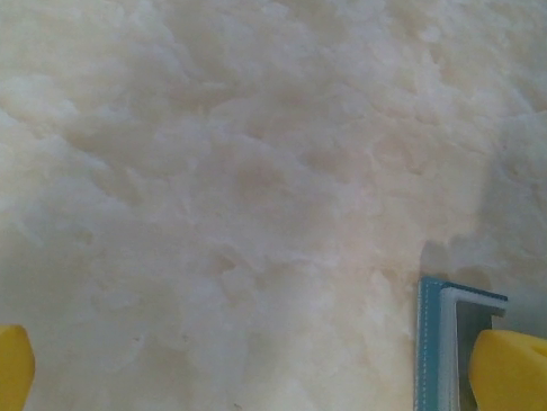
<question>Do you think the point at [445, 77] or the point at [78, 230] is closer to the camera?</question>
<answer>The point at [78, 230]</answer>
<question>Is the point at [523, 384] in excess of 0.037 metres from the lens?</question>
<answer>Yep</answer>
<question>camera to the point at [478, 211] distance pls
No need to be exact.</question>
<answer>About 0.30 metres</answer>
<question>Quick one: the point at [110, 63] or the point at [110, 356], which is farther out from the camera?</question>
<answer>The point at [110, 63]</answer>
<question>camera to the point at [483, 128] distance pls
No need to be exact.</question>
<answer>About 0.33 metres</answer>
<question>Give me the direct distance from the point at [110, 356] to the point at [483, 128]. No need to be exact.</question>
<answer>About 0.29 metres</answer>
